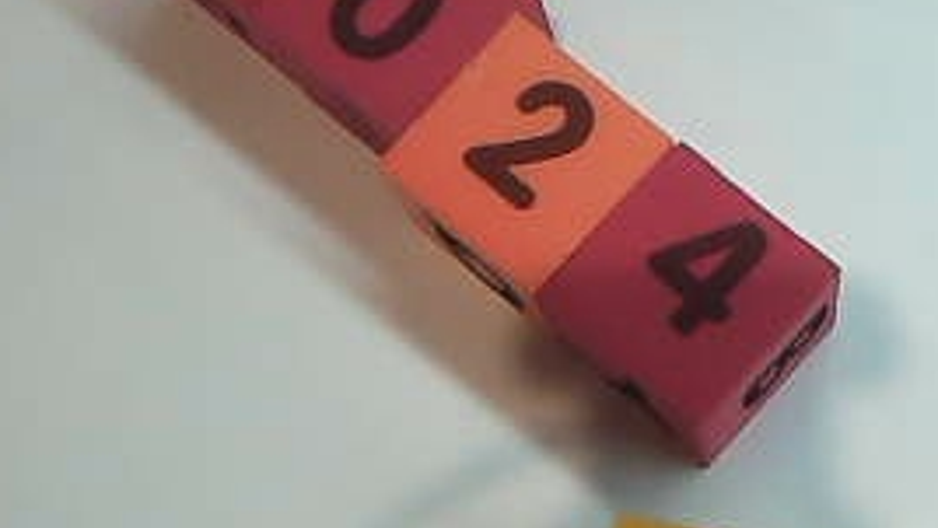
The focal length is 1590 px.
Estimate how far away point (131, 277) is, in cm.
42.5
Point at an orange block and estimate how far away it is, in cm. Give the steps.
Pixel: (523, 152)
Endpoints: (446, 240), (595, 77)
Size in pixels = sqrt((595 - 446)^2 + (240 - 77)^2) = 221 px
True size ≈ 5.2 cm
Depth = focal length * true size / size in pixels = 1590 * 5.2 / 221 = 37.4 cm
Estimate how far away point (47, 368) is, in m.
0.42
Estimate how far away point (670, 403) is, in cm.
36.1
